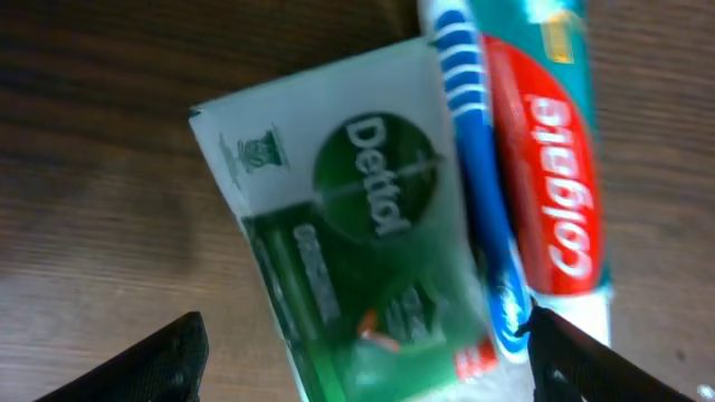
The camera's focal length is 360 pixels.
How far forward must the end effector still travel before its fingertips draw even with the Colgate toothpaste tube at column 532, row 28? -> ~0.014 m
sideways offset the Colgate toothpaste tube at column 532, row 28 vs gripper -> Right by 0.038 m
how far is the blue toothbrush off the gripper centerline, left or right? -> Right by 0.020 m
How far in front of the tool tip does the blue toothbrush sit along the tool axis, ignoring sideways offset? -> ~0.012 m
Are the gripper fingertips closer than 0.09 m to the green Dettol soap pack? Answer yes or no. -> Yes
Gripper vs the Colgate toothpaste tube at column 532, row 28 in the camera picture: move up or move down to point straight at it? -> Up
